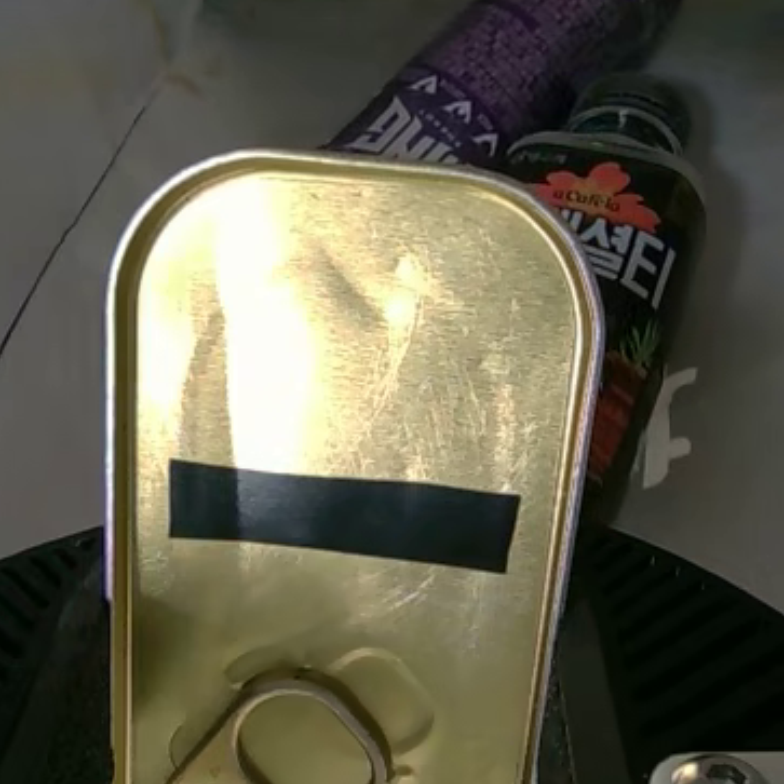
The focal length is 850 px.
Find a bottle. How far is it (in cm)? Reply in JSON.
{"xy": [627, 238], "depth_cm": 22.5}
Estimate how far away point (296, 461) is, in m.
0.098
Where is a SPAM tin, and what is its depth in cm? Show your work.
Location: (350, 379)
Edges: (107, 523), (564, 580)
Size in the image = sqrt((564 - 107)^2 + (580 - 523)^2) = 461 px
Real size ≈ 5.4 cm
Depth = focal length * real size / size in the image = 850 * 5.4 / 461 = 10.0 cm
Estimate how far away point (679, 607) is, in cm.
9.5
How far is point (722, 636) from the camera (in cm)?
8.9
